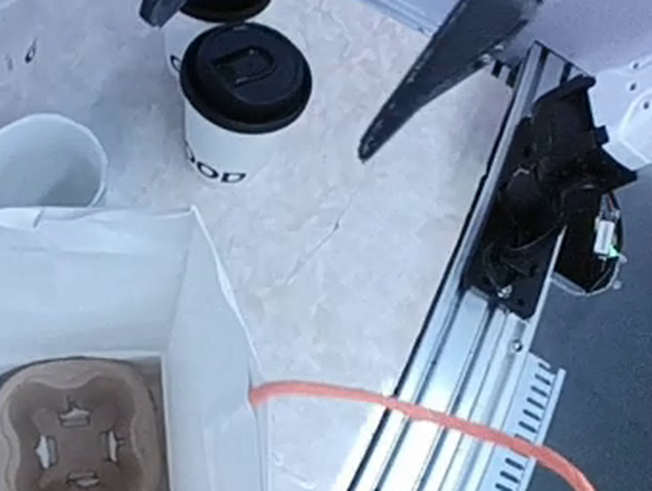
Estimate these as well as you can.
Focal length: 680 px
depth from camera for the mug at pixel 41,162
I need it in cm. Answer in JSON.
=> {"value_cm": 41.7}
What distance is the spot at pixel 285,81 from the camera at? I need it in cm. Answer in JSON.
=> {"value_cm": 43.6}
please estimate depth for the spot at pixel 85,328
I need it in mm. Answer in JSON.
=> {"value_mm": 357}
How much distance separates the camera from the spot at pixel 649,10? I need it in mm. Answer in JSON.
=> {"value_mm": 611}
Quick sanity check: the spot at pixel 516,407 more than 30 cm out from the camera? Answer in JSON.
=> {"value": true}
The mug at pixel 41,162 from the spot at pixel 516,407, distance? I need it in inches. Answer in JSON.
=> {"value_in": 15.8}
